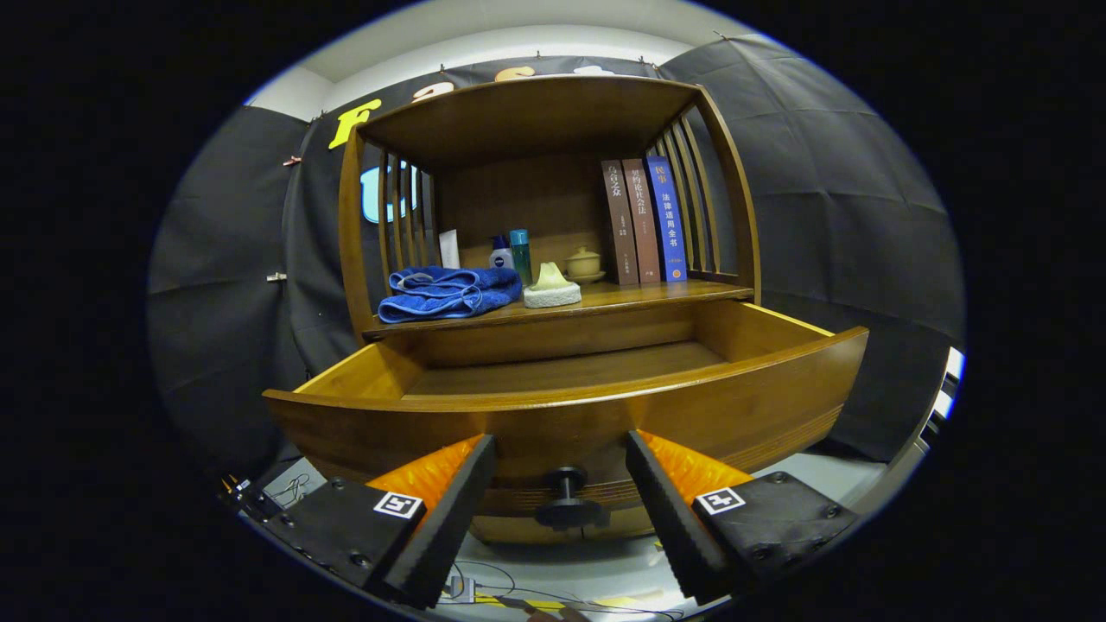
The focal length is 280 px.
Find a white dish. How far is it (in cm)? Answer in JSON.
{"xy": [551, 289], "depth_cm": 35.6}
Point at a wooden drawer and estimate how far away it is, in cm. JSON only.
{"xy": [606, 407], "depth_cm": 13.4}
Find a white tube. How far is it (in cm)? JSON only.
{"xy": [449, 248], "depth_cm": 56.1}
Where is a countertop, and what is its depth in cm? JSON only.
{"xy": [656, 298], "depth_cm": 32.7}
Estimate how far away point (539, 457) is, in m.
0.141
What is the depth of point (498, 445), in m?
0.138
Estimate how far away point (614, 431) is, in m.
0.138
